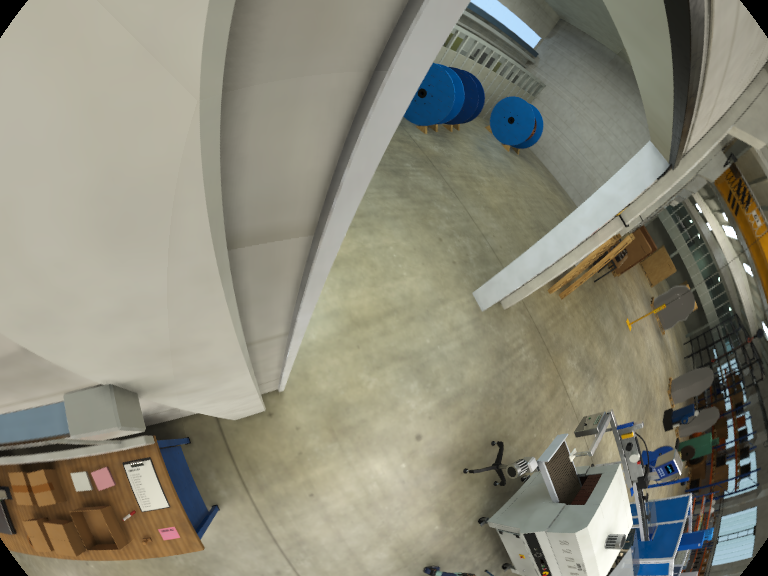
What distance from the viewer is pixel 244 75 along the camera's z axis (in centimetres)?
19.1

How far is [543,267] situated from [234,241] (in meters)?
3.127

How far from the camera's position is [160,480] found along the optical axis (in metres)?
0.923

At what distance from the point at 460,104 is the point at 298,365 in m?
6.409

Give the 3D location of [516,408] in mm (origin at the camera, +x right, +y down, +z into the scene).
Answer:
(1760, 1601, 3139)

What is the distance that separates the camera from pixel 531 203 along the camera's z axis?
21.013 feet

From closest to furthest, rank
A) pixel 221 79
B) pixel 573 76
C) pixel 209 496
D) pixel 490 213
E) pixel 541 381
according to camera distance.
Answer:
1. pixel 221 79
2. pixel 209 496
3. pixel 541 381
4. pixel 490 213
5. pixel 573 76

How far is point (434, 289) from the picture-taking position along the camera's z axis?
3.535 meters

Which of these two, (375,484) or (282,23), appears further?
(375,484)

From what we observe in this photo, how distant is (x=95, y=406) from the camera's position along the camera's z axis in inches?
10.29

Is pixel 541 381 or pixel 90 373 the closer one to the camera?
pixel 90 373

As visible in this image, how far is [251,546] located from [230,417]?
4.309 ft

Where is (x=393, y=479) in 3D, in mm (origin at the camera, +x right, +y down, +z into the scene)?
(91, 1839, 2211)

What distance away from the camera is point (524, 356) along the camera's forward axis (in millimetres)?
3630

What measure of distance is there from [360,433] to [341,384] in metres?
0.509

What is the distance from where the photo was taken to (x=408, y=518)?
2038mm

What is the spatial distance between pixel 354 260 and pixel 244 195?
293.3 cm

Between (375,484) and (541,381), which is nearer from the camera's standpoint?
(375,484)

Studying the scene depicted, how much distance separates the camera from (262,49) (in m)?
0.175

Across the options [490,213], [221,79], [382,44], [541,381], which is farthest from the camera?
[490,213]

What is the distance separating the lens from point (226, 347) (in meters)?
0.403

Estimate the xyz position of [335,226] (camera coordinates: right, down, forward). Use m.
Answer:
(-0.084, -0.106, 0.463)

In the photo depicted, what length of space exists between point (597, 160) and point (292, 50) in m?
11.705
